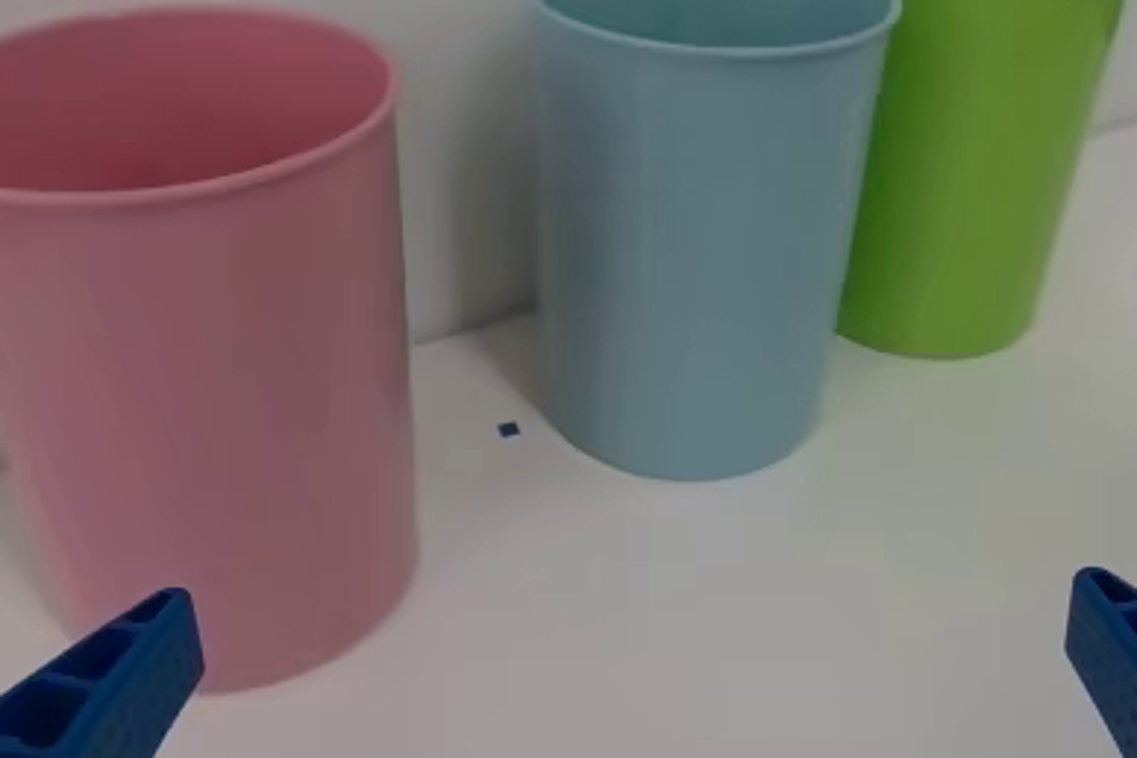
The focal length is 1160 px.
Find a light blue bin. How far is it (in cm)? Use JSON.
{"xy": [697, 210], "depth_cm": 48.4}
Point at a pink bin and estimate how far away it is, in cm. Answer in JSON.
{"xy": [195, 342], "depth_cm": 36.2}
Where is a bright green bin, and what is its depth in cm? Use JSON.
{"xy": [976, 124], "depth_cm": 58.0}
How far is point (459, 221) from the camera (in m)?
0.63
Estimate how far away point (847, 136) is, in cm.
49.5
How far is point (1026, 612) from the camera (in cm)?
49.8
